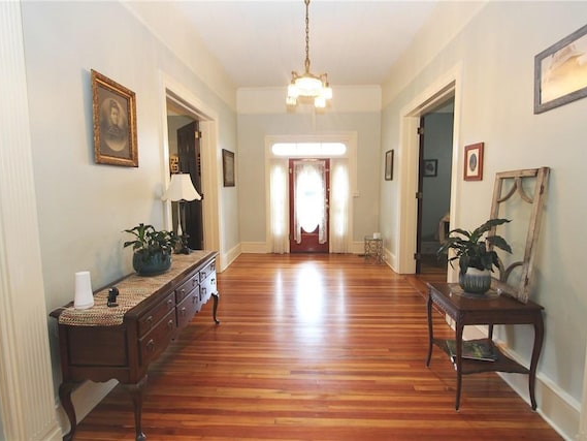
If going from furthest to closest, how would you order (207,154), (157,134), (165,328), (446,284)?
(207,154) → (157,134) → (446,284) → (165,328)

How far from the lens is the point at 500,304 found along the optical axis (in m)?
1.88

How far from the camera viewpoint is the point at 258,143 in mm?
6045

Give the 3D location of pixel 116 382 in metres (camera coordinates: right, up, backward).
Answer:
(-1.27, -1.16, -2.18)

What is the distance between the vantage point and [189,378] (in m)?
2.21

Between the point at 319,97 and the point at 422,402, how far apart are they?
2.80 metres

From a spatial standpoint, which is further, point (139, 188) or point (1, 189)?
point (139, 188)

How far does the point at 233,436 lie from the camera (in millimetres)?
1693

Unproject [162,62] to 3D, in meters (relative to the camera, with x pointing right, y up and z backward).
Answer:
(-1.25, 1.50, -2.91)

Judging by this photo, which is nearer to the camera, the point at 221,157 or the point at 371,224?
the point at 221,157

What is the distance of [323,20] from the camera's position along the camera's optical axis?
3431 mm

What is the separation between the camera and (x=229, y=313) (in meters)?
3.33

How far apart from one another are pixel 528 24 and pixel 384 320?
8.54ft

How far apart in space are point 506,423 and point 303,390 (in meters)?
1.19

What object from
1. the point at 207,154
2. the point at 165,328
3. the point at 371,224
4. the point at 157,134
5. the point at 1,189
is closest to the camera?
the point at 1,189

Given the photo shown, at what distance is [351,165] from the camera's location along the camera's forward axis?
599 centimetres

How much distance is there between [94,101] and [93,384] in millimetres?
1805

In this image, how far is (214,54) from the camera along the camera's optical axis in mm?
4275

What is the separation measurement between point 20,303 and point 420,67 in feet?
14.1

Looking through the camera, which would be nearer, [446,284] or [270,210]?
[446,284]

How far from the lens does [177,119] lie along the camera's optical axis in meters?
5.95

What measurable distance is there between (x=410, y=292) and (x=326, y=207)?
104 inches

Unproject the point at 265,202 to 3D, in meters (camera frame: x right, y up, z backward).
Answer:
(-0.56, 0.35, -6.15)
